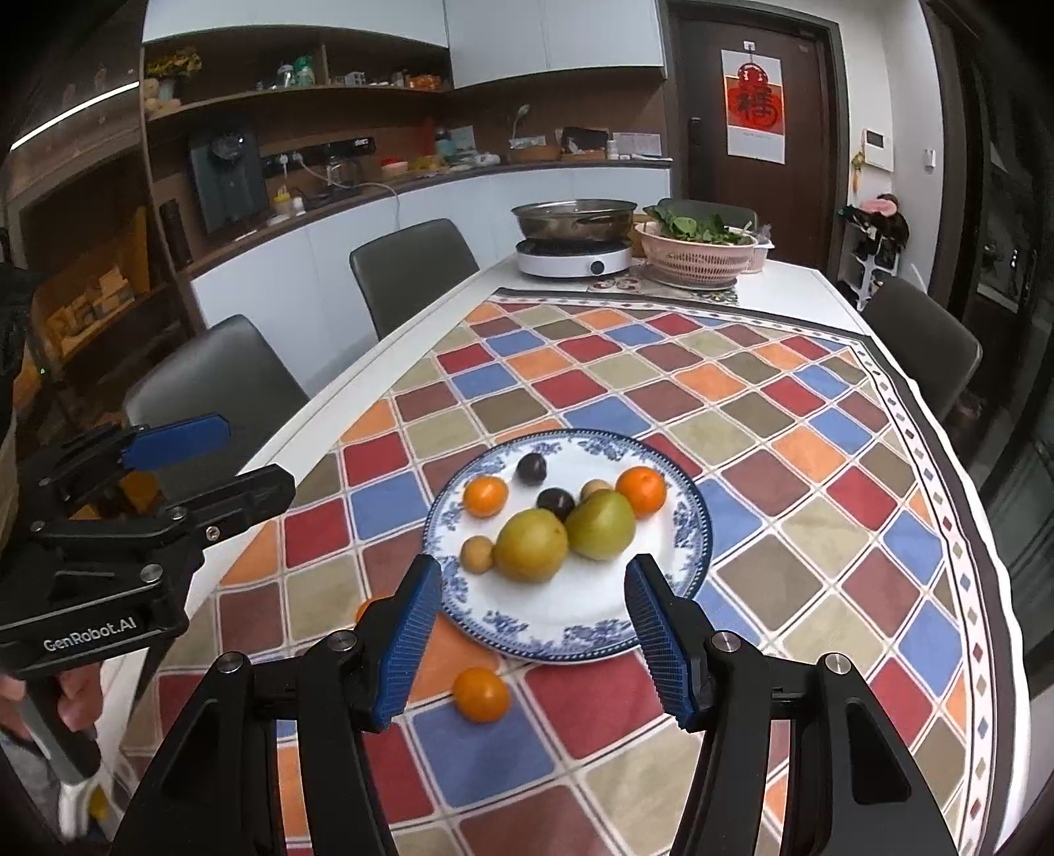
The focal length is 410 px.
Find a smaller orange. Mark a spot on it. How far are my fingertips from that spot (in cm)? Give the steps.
Where the fingertips would meet: at (536, 565), depth ≈ 12.9 cm
Smaller orange: at (642, 486), depth ≈ 29.1 cm
Ahead = object depth − fingertip depth = 29.1 − 12.9 = 16.2 cm
Right of the fingertips ≈ 7.9 cm
Down from the fingertips ≈ -1.3 cm
Straight-line distance = √(ahead² + right² + down²) = √(16.2² + 7.9² + (-1.3)²) = 18.1 cm
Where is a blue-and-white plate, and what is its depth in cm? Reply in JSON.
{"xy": [572, 616], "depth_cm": 24.7}
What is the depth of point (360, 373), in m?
0.55
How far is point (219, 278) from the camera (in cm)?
67.4
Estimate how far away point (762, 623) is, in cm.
22.5
